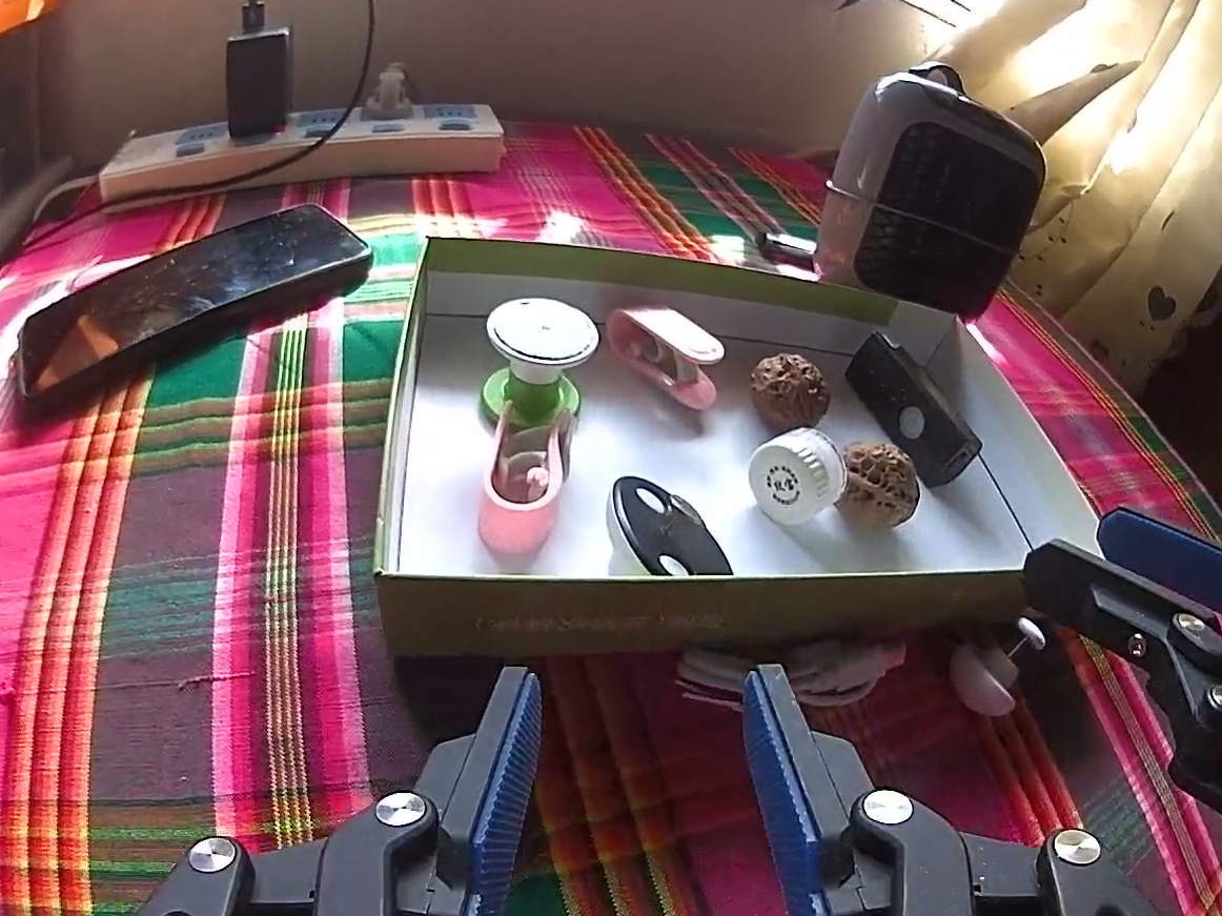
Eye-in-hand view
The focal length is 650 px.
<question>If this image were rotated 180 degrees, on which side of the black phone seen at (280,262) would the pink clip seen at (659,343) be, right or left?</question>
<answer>left</answer>
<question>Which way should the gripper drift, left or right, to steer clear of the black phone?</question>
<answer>right</answer>
